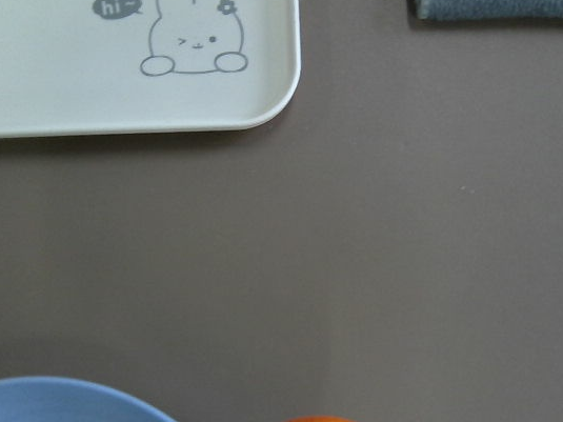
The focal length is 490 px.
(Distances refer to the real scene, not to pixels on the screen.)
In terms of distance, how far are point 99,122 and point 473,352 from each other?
23.3 centimetres

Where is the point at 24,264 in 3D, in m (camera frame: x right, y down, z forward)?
(-0.140, 0.029, 0.264)

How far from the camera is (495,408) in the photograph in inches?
9.40

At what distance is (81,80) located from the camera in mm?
278

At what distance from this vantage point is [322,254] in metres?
0.256

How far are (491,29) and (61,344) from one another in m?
0.289

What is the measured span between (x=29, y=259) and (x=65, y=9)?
14.6 cm

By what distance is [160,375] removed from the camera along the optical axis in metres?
0.250

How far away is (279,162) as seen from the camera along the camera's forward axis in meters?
0.265

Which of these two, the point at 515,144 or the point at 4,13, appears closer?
the point at 515,144

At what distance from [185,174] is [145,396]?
118 millimetres

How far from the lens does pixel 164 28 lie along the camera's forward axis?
0.280 metres

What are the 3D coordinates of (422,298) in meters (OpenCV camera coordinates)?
(0.072, 0.045, 0.249)

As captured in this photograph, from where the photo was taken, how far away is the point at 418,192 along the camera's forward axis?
25.8cm

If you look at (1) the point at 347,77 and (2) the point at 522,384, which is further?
(1) the point at 347,77

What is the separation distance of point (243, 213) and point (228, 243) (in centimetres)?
1.8

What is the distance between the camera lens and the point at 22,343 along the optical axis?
257 millimetres

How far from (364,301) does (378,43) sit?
14.2 centimetres

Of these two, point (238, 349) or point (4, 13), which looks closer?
point (238, 349)

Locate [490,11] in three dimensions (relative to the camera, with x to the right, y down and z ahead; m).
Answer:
(0.112, -0.107, 0.261)

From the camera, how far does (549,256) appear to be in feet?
0.817
